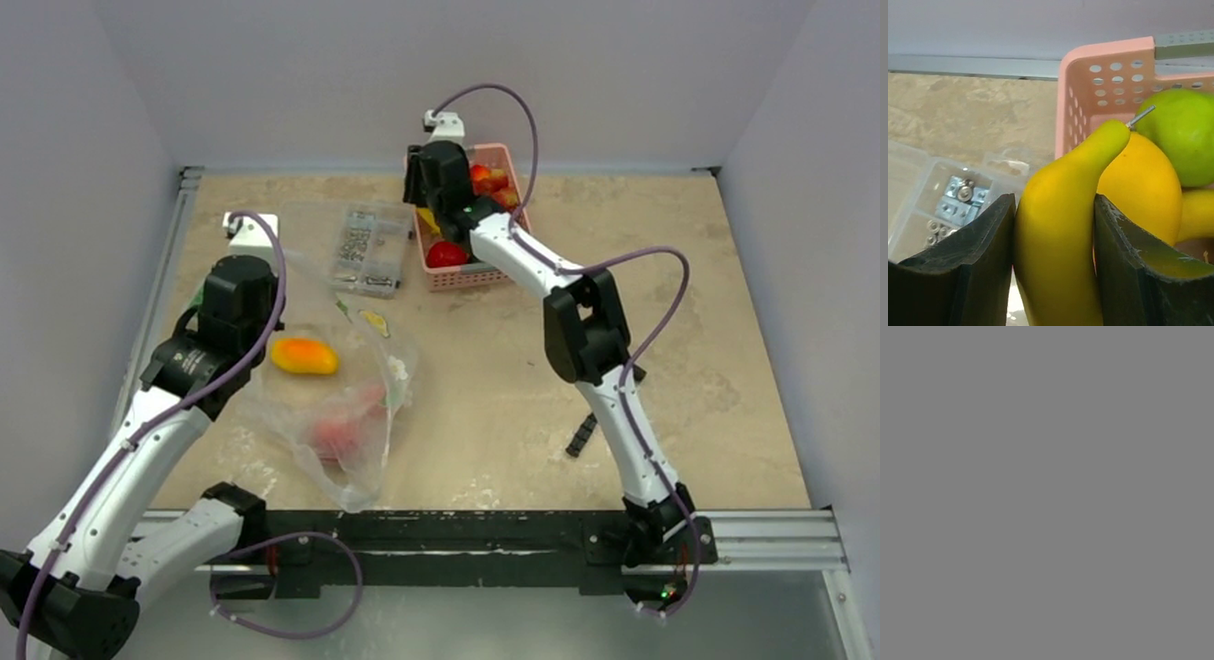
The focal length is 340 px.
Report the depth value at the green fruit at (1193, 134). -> Approximately 207 millimetres
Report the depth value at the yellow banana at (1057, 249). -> Approximately 117 millimetres
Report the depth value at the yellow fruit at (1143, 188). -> Approximately 183 millimetres
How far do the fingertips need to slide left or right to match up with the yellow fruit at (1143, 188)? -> 48 millimetres to the right
